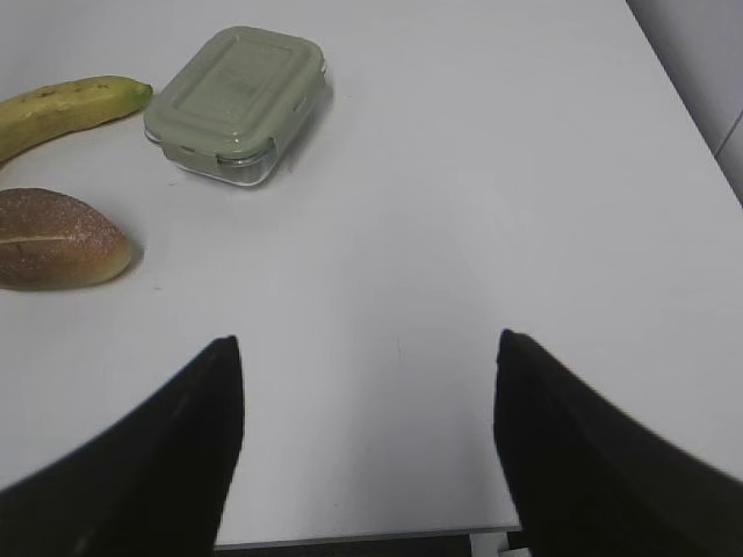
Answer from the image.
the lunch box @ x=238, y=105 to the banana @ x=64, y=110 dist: 0.162 m
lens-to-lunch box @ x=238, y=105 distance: 0.421 m
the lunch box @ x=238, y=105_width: 0.107 m
